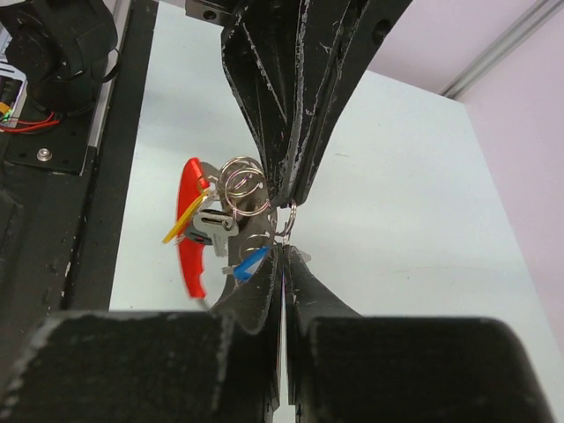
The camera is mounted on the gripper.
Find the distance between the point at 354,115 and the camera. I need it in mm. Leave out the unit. 640
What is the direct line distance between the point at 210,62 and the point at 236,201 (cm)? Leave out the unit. 44.4
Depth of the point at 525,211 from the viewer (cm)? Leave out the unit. 67.0
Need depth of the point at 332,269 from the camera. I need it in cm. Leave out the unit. 47.1
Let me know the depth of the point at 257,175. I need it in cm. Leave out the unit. 18.4
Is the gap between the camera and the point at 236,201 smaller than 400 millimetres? yes
